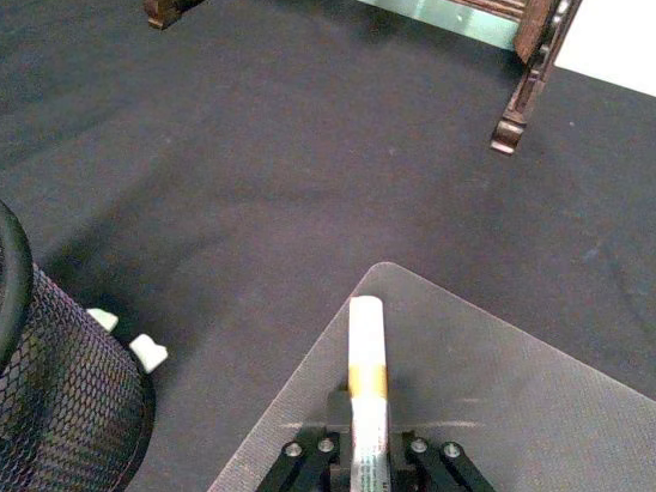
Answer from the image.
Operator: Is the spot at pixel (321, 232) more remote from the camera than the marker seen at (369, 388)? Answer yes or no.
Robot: yes
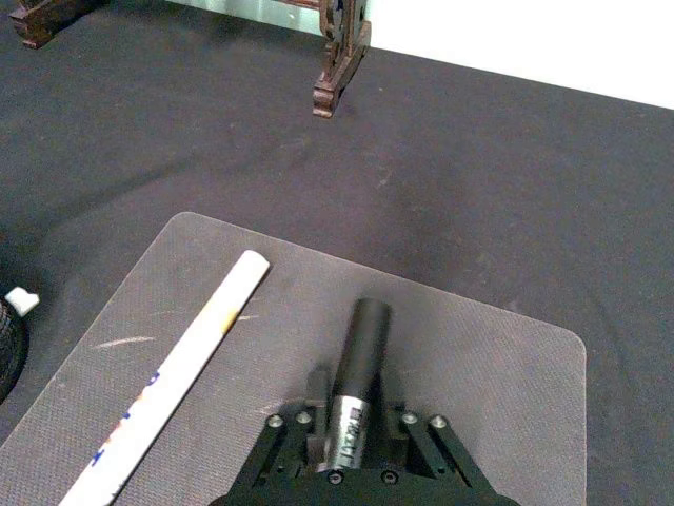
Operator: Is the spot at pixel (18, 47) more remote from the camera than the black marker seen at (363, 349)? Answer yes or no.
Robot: yes
